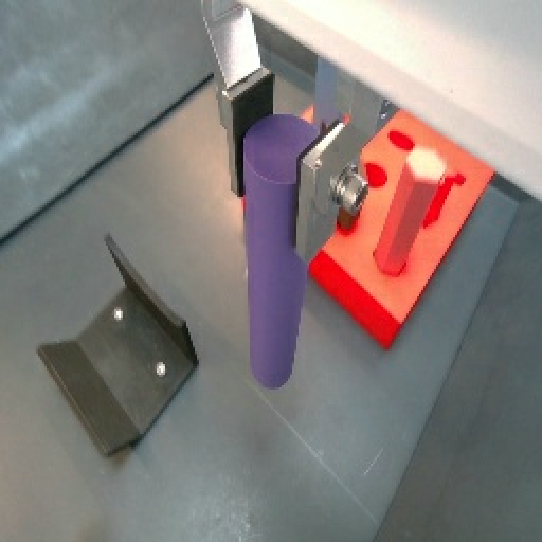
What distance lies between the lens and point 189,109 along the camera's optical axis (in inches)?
21.62

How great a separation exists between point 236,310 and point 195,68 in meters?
0.359

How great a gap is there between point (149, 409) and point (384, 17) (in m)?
0.333

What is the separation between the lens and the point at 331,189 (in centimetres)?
11.2

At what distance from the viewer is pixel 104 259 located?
1.374 ft

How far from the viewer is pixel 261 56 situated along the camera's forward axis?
2.018 ft

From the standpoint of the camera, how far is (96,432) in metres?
0.293

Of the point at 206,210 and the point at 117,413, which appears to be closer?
the point at 117,413

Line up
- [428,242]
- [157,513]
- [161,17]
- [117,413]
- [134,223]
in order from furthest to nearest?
[161,17]
[134,223]
[428,242]
[117,413]
[157,513]

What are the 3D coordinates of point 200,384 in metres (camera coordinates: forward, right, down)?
(0.349, -0.068, 0.090)

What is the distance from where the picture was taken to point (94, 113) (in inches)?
19.10

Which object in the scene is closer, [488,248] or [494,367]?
[494,367]

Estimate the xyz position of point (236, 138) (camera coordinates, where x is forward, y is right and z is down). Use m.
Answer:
(0.135, -0.012, -0.041)

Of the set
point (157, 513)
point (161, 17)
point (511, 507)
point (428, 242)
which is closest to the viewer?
point (511, 507)

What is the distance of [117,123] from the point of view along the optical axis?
500mm

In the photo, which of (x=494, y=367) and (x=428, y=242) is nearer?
(x=494, y=367)

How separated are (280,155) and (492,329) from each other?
330 mm

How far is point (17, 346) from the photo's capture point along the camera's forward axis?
1.209ft

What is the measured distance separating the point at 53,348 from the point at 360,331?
32.8 centimetres

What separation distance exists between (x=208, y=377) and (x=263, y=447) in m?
0.079

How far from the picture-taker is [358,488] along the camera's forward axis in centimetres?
30.5

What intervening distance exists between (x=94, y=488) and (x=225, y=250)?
235 millimetres

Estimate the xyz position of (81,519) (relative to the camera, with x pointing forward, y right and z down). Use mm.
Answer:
(296, -166, 169)
